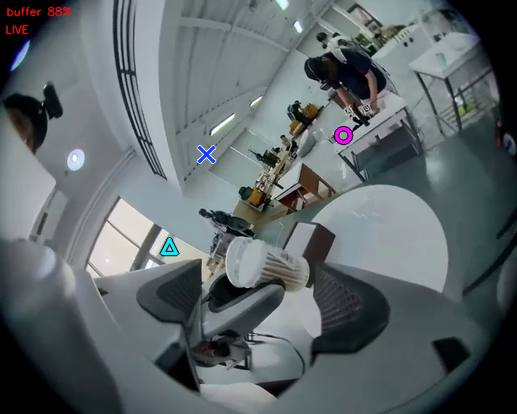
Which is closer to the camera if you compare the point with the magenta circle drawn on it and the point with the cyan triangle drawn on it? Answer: the point with the magenta circle drawn on it
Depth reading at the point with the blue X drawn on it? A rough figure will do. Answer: 4.3 m
